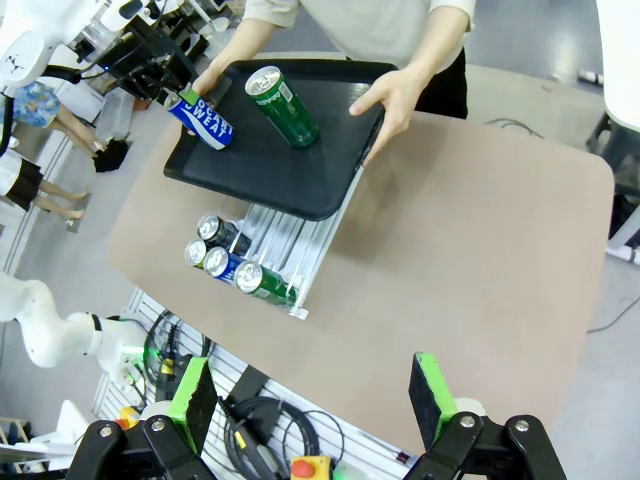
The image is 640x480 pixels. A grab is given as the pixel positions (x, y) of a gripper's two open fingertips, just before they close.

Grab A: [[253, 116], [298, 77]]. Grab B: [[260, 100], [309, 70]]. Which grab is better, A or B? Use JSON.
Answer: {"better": "A", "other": "finger_hits_object"}

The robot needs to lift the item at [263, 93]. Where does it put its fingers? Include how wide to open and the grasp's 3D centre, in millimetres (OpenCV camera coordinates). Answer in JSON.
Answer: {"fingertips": [[253, 111], [295, 79]], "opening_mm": 76, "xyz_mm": [-69, -222, 493]}

